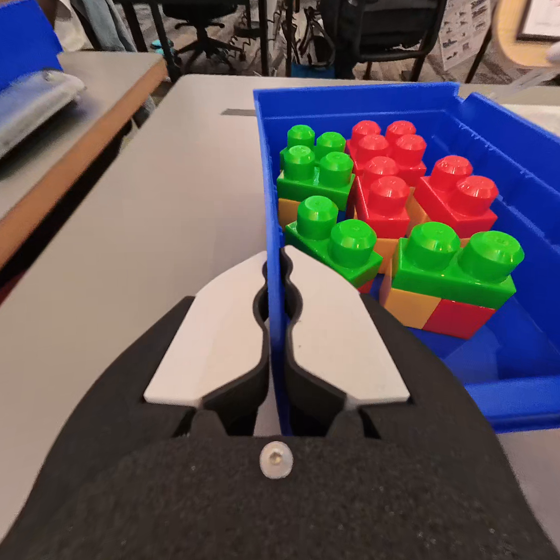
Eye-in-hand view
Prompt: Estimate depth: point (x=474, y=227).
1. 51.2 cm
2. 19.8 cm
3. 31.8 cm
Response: 2

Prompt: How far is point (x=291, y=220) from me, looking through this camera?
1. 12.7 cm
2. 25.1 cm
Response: 2

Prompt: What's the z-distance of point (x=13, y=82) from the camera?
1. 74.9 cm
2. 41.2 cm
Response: 2

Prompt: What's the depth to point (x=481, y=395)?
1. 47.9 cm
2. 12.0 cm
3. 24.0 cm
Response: 2

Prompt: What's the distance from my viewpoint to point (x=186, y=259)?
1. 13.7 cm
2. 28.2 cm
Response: 2

